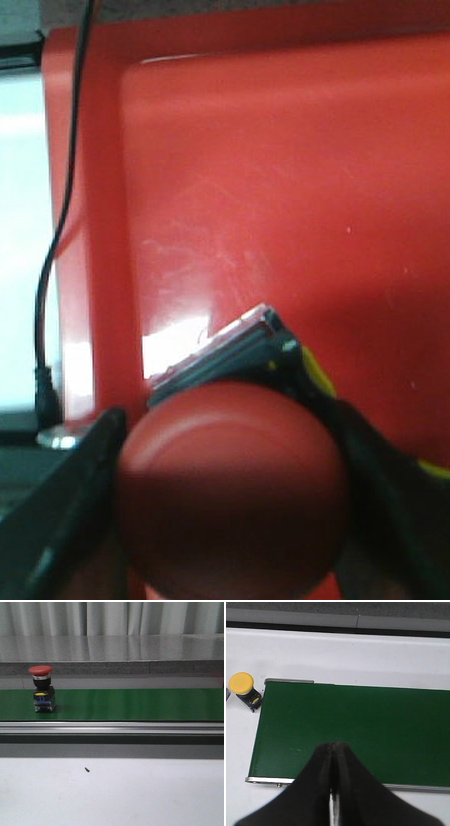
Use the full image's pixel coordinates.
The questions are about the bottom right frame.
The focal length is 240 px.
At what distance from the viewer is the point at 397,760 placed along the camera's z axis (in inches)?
13.30

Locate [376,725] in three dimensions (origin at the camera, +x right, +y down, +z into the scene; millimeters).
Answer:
(57, 17, 357)

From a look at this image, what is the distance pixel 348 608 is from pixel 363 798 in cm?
42.7

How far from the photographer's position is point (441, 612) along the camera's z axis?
1.442ft

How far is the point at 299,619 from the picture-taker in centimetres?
48.0

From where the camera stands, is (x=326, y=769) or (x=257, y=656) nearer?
(x=326, y=769)

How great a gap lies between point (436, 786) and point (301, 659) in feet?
1.057

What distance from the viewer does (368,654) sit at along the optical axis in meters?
0.488

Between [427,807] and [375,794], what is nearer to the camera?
[375,794]

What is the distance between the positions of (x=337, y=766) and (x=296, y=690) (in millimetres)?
289

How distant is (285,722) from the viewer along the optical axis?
0.352 metres

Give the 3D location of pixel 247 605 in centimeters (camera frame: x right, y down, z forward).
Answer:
(-16.8, -20.2, 43.8)

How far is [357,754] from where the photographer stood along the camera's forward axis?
339 millimetres

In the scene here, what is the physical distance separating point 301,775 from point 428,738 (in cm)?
30.0

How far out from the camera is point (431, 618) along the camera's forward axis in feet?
1.496

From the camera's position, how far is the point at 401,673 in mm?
474

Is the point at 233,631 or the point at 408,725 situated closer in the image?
the point at 408,725
